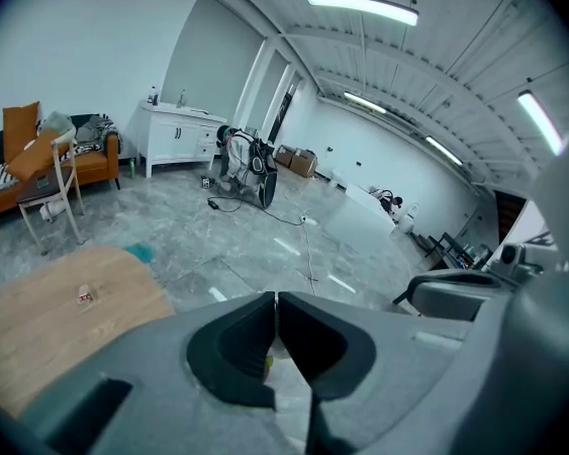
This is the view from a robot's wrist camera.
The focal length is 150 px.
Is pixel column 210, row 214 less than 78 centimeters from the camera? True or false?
False.
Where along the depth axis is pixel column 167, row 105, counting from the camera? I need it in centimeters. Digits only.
124.7
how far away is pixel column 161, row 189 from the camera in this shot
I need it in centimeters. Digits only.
128.6
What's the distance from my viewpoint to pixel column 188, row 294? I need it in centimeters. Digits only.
74.8
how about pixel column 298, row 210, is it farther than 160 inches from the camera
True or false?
False.
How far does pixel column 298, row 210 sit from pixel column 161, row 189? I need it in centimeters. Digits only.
176.2
